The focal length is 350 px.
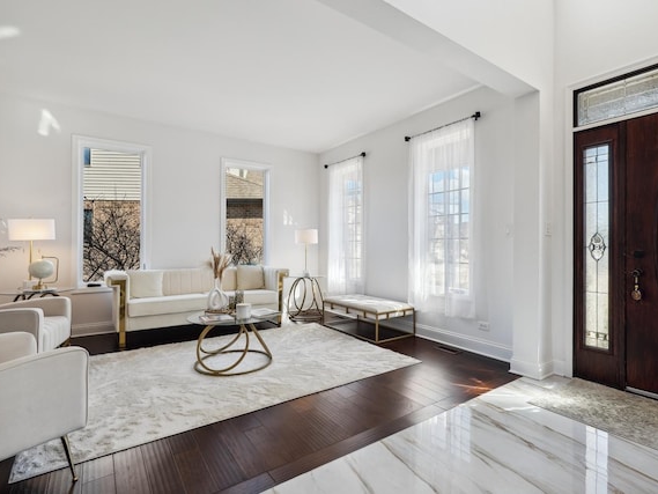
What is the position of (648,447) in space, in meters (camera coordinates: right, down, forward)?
(1.85, 1.16, 2.00)

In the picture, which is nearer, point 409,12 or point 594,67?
point 409,12

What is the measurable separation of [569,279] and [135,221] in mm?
5422

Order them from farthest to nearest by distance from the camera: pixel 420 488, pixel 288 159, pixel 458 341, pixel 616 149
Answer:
pixel 288 159 → pixel 458 341 → pixel 616 149 → pixel 420 488

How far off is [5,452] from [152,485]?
63cm

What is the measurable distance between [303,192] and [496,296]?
13.0 ft

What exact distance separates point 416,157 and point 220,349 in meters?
3.27

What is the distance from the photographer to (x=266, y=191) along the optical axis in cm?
627

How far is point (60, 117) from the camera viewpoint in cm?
459

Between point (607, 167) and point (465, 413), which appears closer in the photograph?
point (465, 413)

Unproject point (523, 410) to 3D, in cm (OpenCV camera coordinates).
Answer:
(140, 117, 250)

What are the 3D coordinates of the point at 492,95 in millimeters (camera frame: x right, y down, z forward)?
(1731, -1605, 3695)

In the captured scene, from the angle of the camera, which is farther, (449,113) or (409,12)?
(449,113)

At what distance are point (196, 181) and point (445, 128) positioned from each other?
12.2 feet

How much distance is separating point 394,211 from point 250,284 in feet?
8.16

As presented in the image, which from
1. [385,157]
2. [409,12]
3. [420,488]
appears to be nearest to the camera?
[420,488]

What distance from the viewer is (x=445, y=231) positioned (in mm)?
4110

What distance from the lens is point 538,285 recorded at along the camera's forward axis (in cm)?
309

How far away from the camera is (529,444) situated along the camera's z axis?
2.06 m

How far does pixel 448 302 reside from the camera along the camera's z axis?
13.3 ft

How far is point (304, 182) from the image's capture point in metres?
6.61

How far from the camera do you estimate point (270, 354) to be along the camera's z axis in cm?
361

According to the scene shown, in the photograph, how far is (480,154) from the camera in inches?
151
